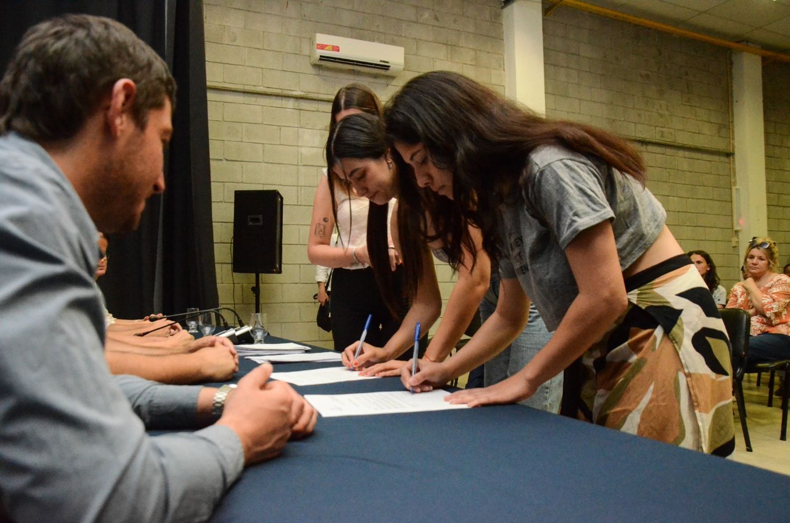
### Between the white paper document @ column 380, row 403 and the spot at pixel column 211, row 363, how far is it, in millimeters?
417 mm

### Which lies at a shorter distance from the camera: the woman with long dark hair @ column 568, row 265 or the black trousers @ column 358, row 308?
the woman with long dark hair

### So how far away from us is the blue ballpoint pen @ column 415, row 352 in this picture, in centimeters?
163.4 cm

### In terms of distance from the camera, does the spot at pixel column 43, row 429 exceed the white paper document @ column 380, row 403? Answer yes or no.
no

